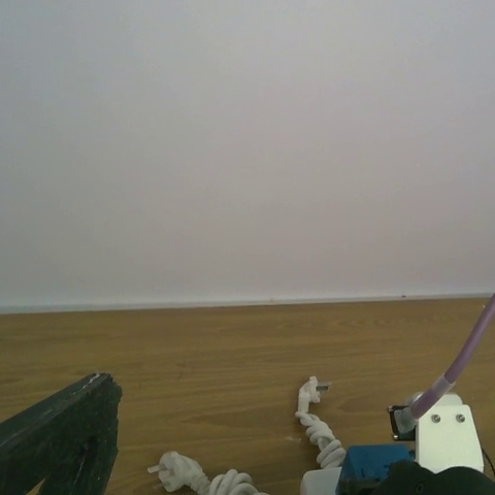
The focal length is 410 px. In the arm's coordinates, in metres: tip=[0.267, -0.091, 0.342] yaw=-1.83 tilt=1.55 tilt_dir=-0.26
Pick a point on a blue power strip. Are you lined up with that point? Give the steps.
Blue power strip: at (374, 466)
Going straight down, the gripper lands: below the image
Error right in the image: about 0.102 m
Error up in the image: about 0.157 m
Image right, in the arm's axes = (cos(yaw), sin(yaw)) = (cos(-1.83), sin(-1.83)) = (-0.256, -0.967)
Image up, in the arm's axes = (-sin(yaw), cos(yaw)) = (0.967, -0.256)
Move = error right * image right + error up * image up = 0.102 * (-0.256, -0.967) + 0.157 * (0.967, -0.256) = (0.126, -0.139) m
New position = tip + move = (0.267, -0.091) + (0.126, -0.139) = (0.393, -0.230) m
Distance to move = sqrt(0.126^2 + (-0.139)^2) = 0.188 m
Lined up (within 0.02 m)? 0.188 >= 0.02, so no
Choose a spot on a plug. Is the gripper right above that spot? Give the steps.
Plug: at (314, 396)
Going straight down, the gripper lands: below the image
Error right in the image: about 0.065 m
Error up in the image: about 0.300 m
Image right, in the arm's axes = (cos(yaw), sin(yaw)) = (cos(-1.83), sin(-1.83)) = (-0.256, -0.967)
Image up, in the arm's axes = (-sin(yaw), cos(yaw)) = (0.967, -0.256)
Move = error right * image right + error up * image up = 0.065 * (-0.256, -0.967) + 0.300 * (0.967, -0.256) = (0.273, -0.140) m
New position = tip + move = (0.267, -0.091) + (0.273, -0.140) = (0.540, -0.231) m
Distance to move = sqrt(0.273^2 + (-0.140)^2) = 0.307 m
Lined up (within 0.02 m)? 0.307 >= 0.02, so no
